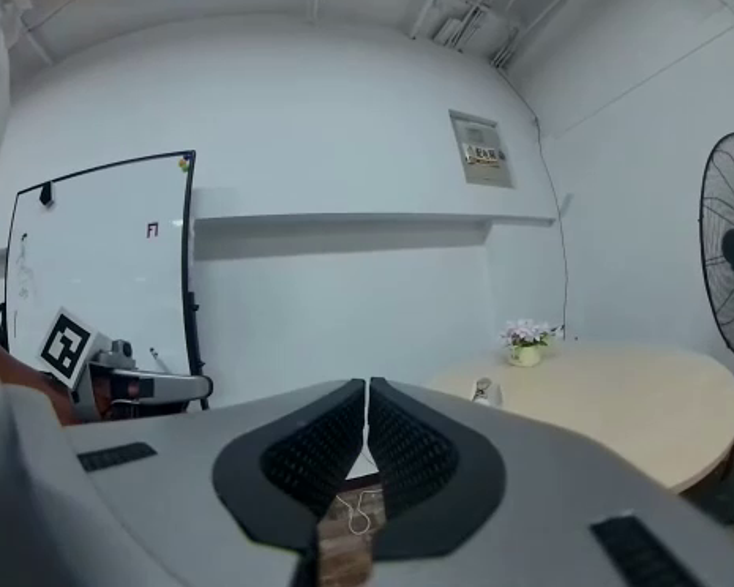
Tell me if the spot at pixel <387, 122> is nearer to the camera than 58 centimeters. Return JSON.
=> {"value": false}
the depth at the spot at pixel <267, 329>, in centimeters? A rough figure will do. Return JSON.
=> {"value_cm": 110}
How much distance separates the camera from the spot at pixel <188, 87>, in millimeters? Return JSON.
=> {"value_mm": 856}
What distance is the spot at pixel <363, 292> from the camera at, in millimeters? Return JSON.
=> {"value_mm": 1226}
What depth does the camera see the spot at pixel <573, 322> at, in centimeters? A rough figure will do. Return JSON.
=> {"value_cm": 150}
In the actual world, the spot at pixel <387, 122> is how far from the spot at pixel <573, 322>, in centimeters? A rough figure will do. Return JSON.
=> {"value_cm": 195}
